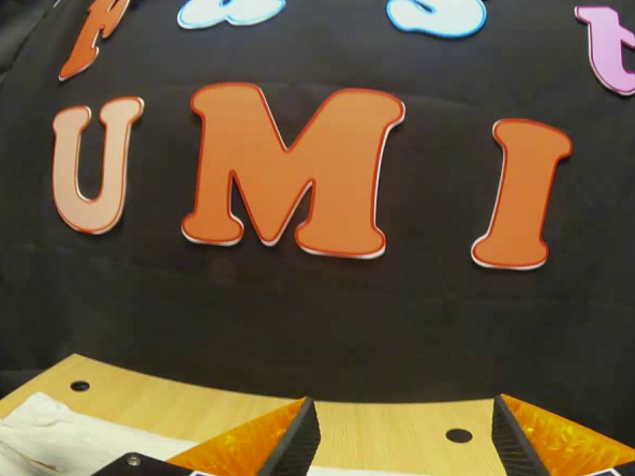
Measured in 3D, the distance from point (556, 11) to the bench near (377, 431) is 40.4 in.
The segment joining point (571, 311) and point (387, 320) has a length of 15.8 in.
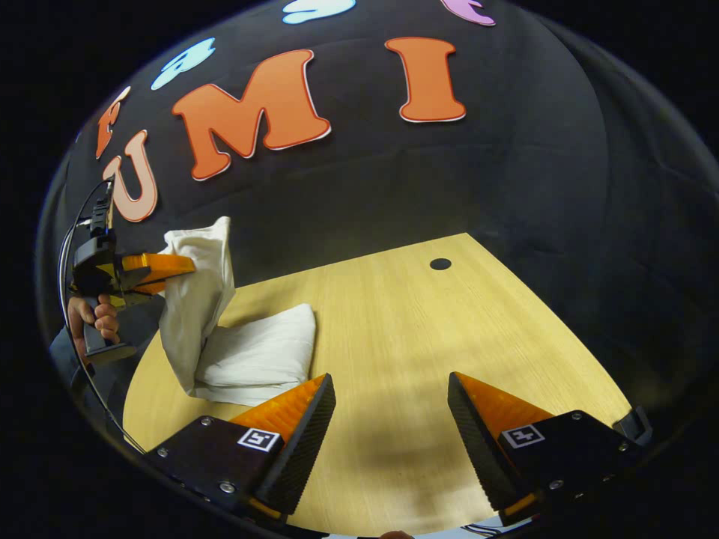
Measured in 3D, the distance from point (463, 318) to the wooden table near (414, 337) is 3.8 in.
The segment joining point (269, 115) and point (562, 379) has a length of 29.9 in.
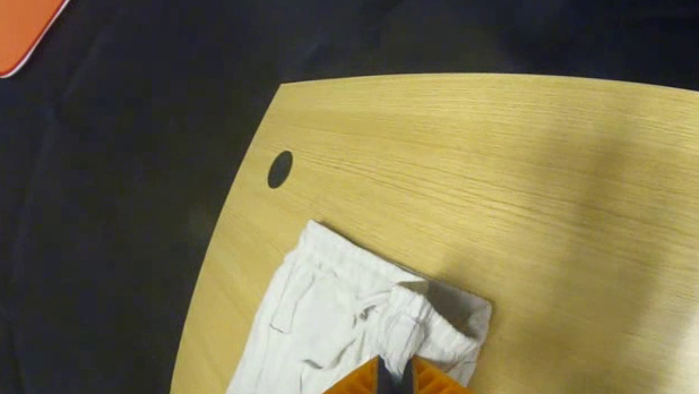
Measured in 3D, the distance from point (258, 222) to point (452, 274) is 11.5 in.
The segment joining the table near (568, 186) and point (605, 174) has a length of 1.0 in.
